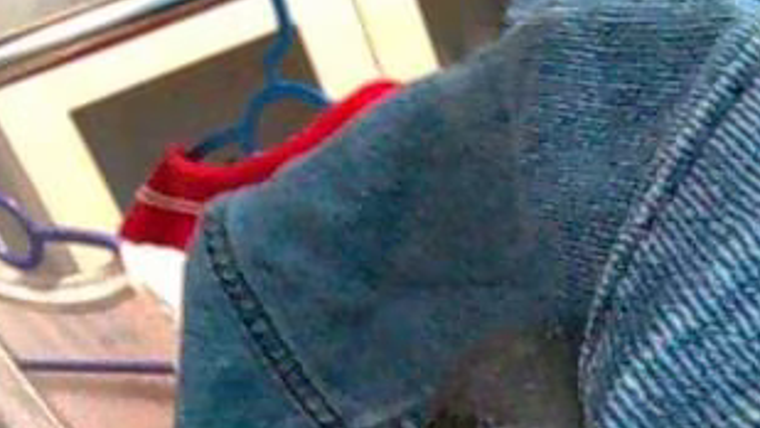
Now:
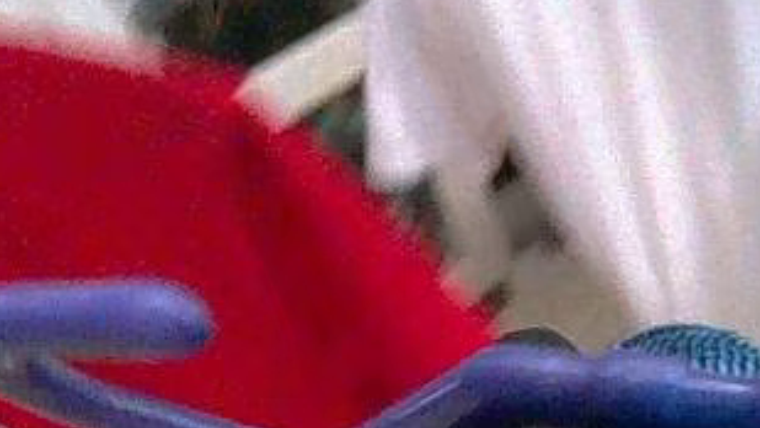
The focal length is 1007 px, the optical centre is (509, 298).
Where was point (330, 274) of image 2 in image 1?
hidden
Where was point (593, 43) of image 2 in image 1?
out of view
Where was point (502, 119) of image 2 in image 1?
out of view
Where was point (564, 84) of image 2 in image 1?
out of view
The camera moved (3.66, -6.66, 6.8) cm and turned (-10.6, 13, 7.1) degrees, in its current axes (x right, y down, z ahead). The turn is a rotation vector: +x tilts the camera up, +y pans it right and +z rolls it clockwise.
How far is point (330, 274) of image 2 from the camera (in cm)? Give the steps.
In image 1: hidden, so can't triangulate
Estimated depth: about 37.8 cm
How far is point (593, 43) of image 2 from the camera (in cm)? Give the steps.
In image 1: out of view, so can't triangulate
Estimated depth: about 65.0 cm
